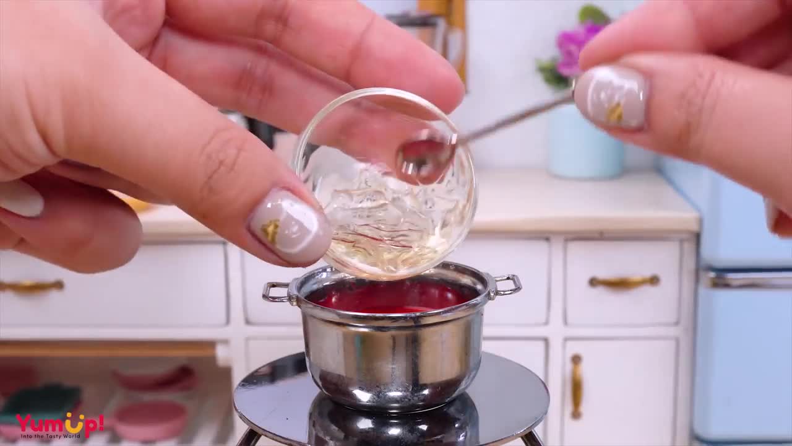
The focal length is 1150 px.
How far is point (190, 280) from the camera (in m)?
0.342
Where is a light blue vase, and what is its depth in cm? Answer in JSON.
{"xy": [581, 147], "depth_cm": 37.8}
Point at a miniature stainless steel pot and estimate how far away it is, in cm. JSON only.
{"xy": [395, 343], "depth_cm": 20.7}
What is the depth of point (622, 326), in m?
0.338
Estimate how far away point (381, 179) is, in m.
0.222
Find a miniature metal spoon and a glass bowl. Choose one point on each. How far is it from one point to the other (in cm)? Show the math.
Miniature metal spoon: at (443, 147), depth ≈ 21.2 cm
Glass bowl: at (380, 188), depth ≈ 22.1 cm
Difference in the image plane ≈ 1.4 cm
Depth difference = 22.1 − 21.2 = 0.9 cm
Distance = √(difference in the image plane² + depth difference²) = √(1.4² + 0.9²) = 1.7 cm
